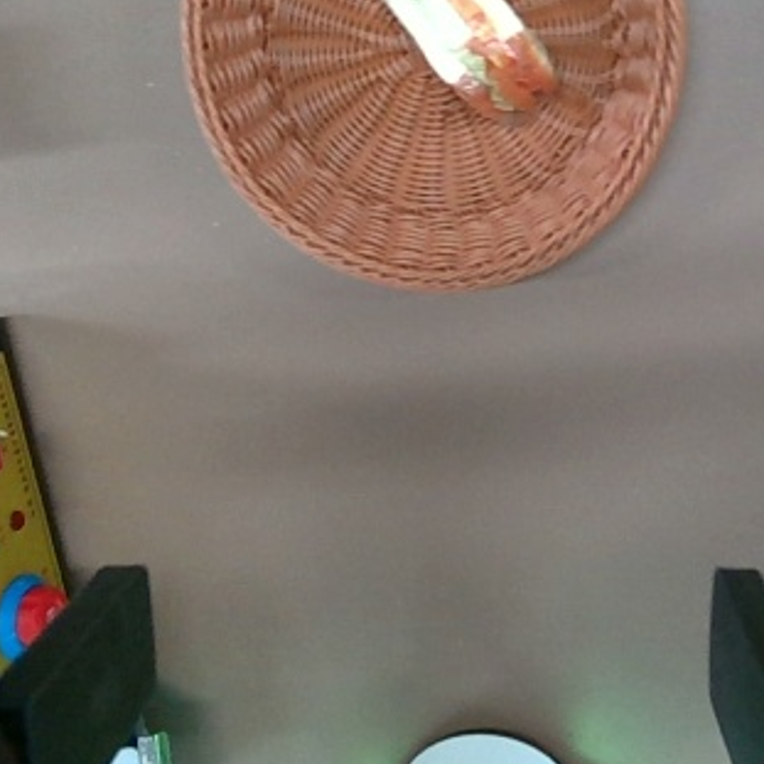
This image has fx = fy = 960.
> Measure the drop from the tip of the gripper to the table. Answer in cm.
approx. 46.6 cm
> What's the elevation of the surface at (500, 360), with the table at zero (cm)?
approx. 0.0 cm
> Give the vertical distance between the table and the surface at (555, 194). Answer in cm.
approx. 2.2 cm
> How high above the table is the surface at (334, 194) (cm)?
approx. 1.7 cm
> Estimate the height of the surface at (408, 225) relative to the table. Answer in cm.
approx. 2.0 cm
